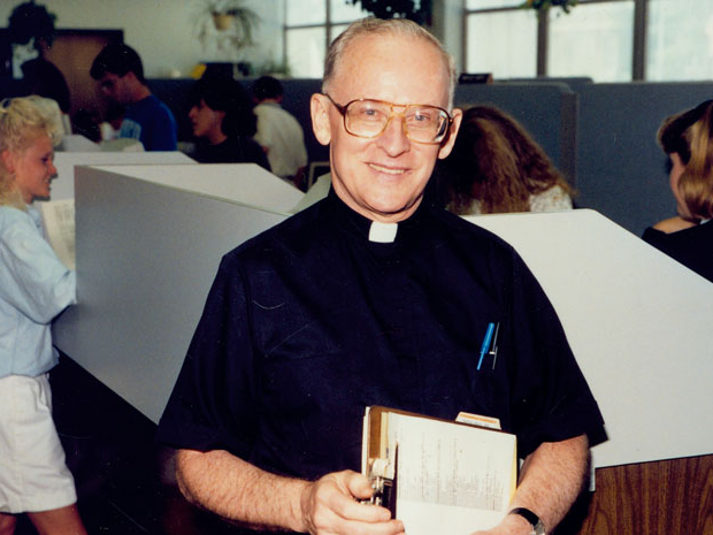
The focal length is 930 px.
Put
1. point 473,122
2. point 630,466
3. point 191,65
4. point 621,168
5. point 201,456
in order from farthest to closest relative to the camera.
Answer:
point 191,65 > point 621,168 > point 473,122 > point 630,466 > point 201,456

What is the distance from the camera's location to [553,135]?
3778 mm

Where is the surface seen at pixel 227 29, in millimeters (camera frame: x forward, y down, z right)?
(11550, -2954, -1605)

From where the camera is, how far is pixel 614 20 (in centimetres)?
815

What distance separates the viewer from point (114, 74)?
3551 millimetres

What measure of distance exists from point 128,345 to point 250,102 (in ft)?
5.77

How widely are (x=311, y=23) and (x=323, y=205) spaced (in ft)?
36.5

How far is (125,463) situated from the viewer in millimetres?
2170

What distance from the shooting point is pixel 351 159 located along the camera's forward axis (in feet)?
3.50

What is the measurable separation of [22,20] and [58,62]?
2014 mm

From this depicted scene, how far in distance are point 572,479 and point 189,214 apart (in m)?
0.90

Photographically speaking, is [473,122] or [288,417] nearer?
[288,417]

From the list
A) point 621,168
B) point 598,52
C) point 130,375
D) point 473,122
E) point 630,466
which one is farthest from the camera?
point 598,52

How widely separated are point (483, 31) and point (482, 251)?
354 inches

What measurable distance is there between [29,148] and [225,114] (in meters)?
1.28

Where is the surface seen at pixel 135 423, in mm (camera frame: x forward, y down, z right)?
(2008, 338, -479)

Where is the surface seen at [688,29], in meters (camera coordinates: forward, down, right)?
(7.42, -1.87, 2.60)

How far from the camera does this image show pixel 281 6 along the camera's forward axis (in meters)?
12.3

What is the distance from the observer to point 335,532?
91 cm

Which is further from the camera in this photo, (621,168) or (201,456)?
(621,168)

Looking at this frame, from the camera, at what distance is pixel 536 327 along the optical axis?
1.13 m

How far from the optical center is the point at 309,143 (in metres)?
6.04

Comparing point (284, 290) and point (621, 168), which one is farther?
point (621, 168)
